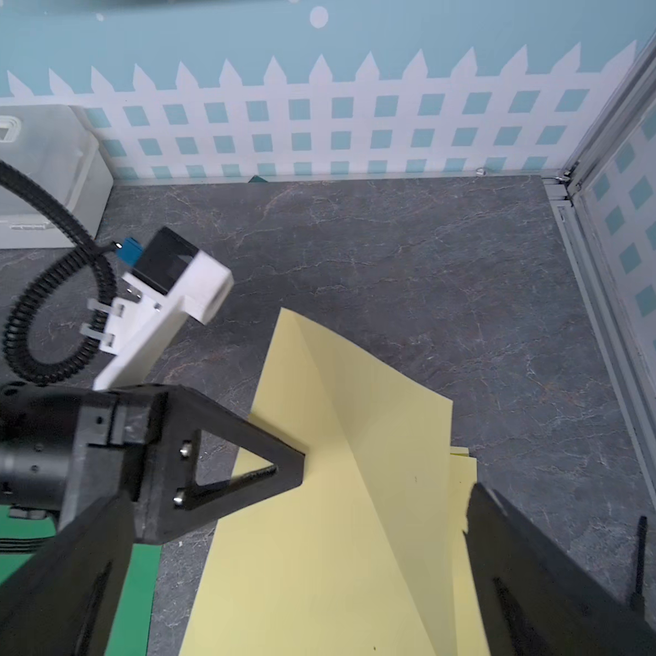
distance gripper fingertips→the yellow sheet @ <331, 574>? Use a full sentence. From the fingertips, the distance to the yellow sheet @ <331, 574> comes to 12.1 cm.
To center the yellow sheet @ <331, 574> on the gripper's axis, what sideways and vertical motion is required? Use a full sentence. The in-plane displacement from the gripper axis to the yellow sheet @ <331, 574> amounts to 1.9 cm right and 10.8 cm down.
